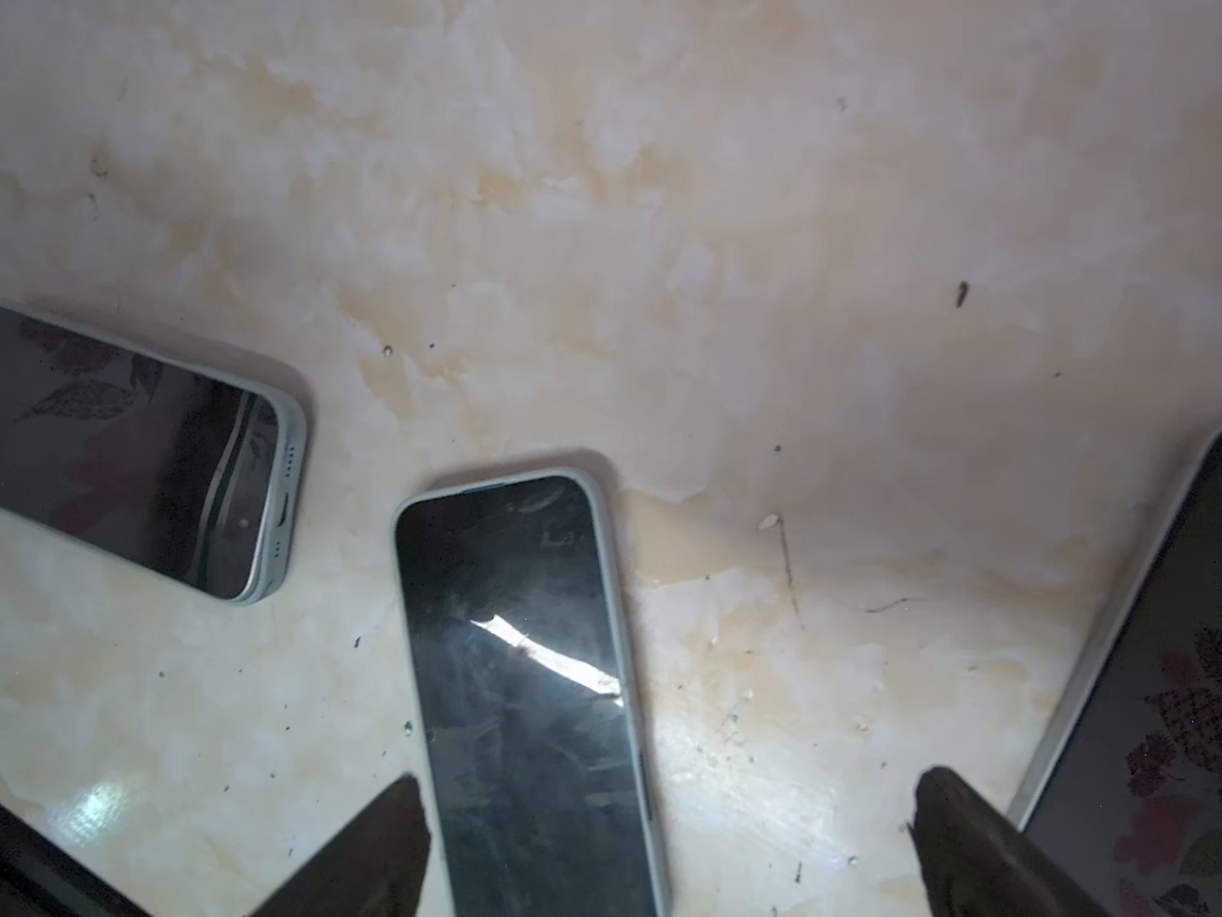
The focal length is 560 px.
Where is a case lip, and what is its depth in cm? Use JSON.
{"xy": [662, 892], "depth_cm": 18.0}
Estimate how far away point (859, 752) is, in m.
0.175
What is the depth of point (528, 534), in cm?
18.2
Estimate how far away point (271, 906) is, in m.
0.067
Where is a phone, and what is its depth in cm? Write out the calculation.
Pixel: (129, 447)
Edges: (93, 545), (158, 353)
Size in pixels = √((158 − 93)² + (545 − 353)²) = 203 px
Real size ≈ 7.2 cm
Distance = focal length × real size ÷ size in pixels = 560 × 7.2 ÷ 203 = 19.9 cm
